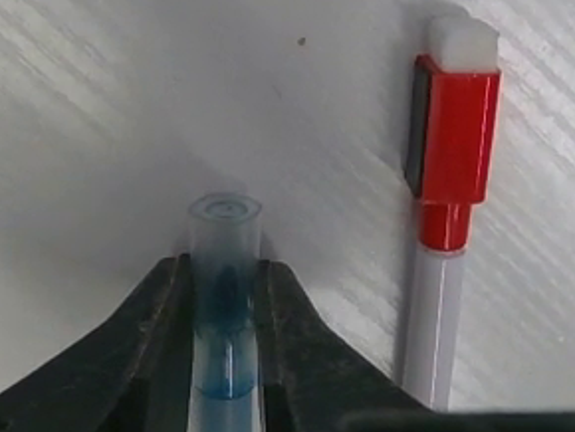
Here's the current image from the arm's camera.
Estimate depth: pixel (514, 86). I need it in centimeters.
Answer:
14 cm.
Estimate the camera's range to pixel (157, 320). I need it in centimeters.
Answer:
11 cm.
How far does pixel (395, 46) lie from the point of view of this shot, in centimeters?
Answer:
13 cm.
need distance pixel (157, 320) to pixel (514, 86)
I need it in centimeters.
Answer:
7 cm.
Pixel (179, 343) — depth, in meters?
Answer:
0.12 m.
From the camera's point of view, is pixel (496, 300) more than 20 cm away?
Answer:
No.
